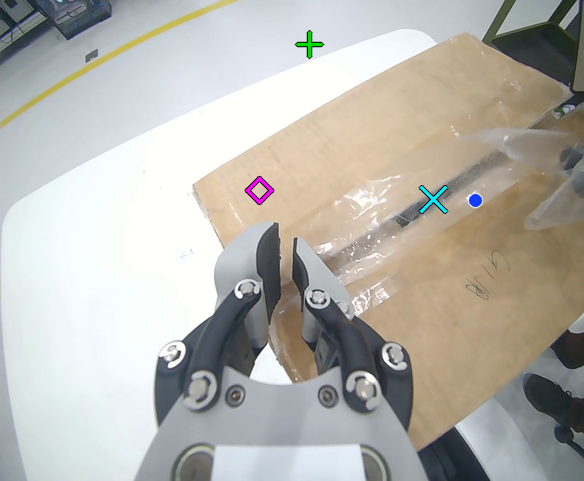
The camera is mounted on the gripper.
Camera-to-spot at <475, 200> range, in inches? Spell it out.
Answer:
six inches
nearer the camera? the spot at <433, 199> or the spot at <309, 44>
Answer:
the spot at <433, 199>
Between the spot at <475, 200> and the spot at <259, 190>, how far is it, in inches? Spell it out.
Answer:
six inches
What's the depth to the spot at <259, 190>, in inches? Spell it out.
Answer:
seven inches
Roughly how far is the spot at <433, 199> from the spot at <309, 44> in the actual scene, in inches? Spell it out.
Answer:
sixty-five inches
